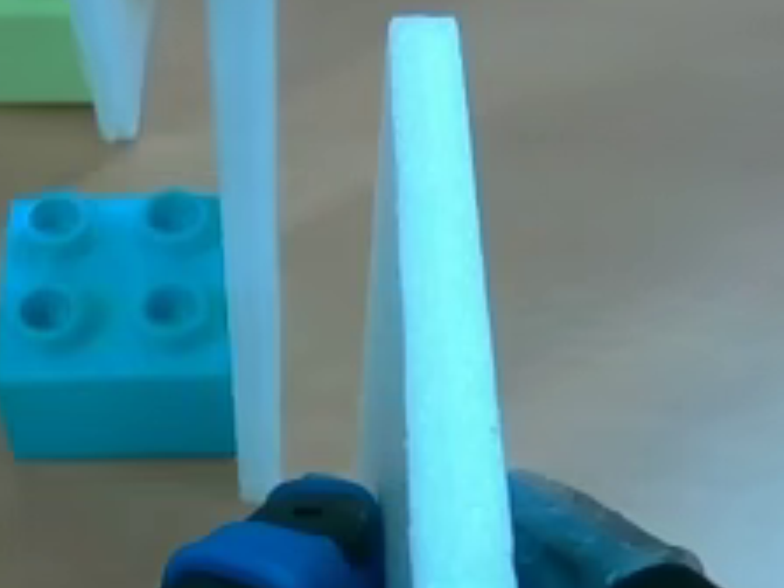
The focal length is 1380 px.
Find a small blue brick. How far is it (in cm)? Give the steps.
Location: (110, 348)
Opposite edges: (112, 197), (112, 456)
Span in the image = 456 - 197 = 259 px
Actual span ≈ 3.4 cm
Depth = focal length · actual span / span in the image = 1380 · 3.4 / 259 = 18.1 cm
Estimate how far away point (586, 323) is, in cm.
20.1
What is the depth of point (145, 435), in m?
0.180
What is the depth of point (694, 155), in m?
0.219
